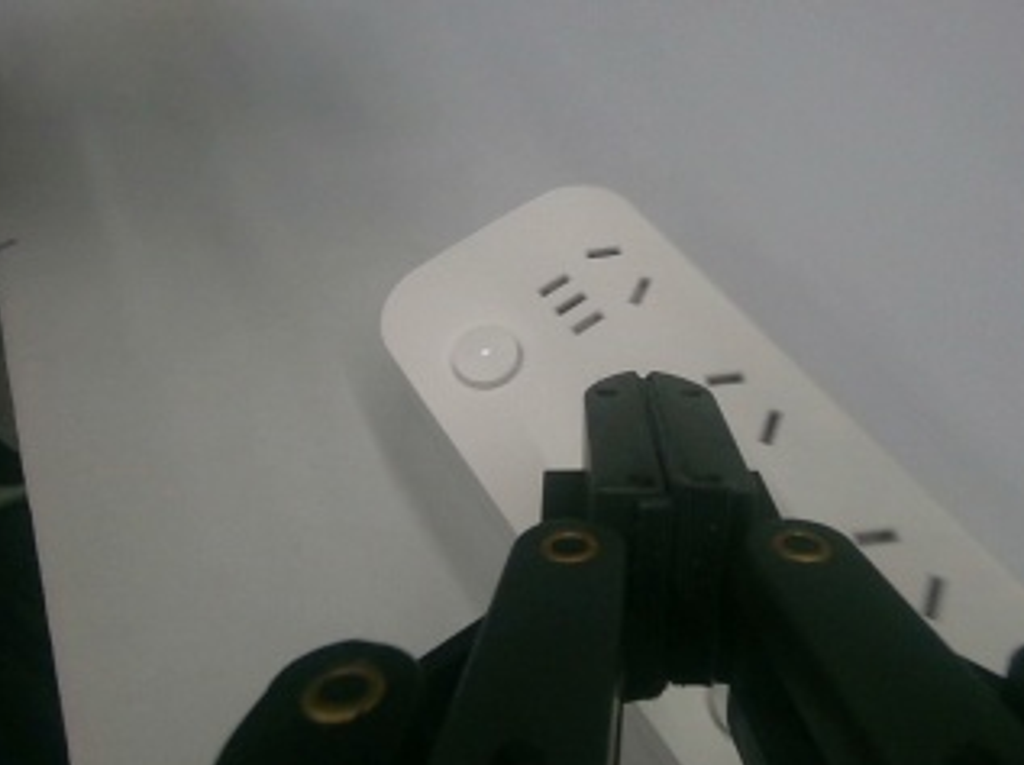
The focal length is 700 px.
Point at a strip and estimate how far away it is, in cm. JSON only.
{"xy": [809, 476], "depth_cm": 13.7}
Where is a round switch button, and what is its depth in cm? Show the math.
Location: (486, 356)
Endpoints: (453, 358), (521, 358)
Span in pixels = 521 - 453 = 68 px
Physical span: about 1.5 cm
Depth = focal length * physical span / span in pixels = 700 * 1.5 / 68 = 15.4 cm
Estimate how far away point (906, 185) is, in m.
0.208
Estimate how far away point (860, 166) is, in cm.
21.2
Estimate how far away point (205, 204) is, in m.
0.223
